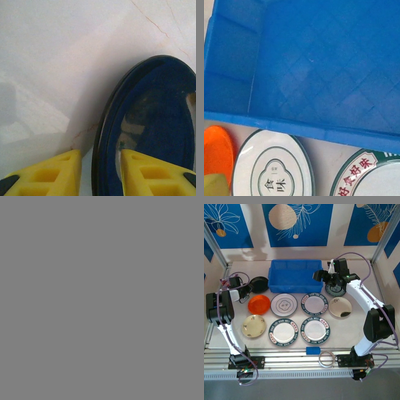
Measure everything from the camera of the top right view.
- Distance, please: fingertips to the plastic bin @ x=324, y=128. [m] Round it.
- 0.12 meters
